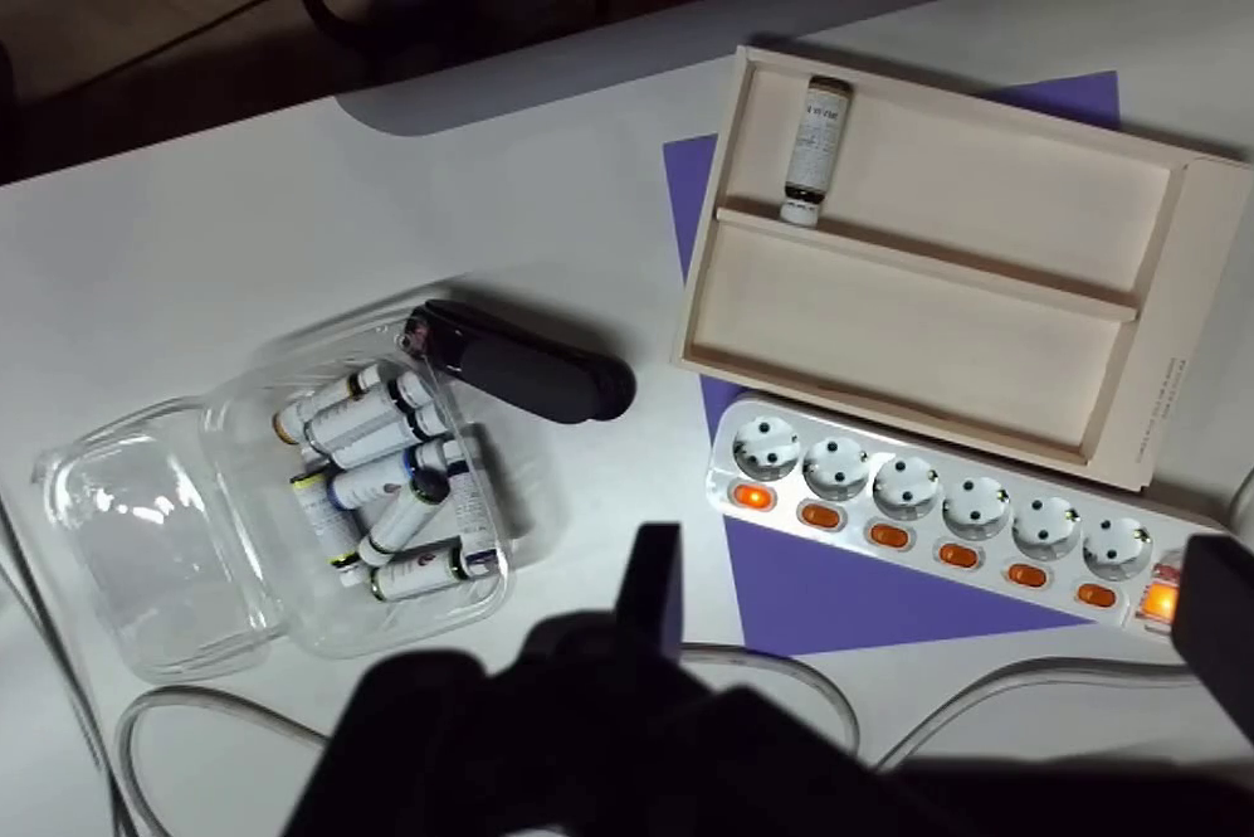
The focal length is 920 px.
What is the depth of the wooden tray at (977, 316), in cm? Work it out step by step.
Real size ≈ 28.5 cm
Edges: (704, 206), (1198, 329)
Size in the image = sqrt((1198 - 704)^2 + (329 - 206)^2) = 509 px
Distance from the camera = focal length * real size / size in the image = 920 * 28.5 / 509 = 51.5 cm
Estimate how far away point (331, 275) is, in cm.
57.2
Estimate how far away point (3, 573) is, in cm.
63.2
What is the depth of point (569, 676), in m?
0.11
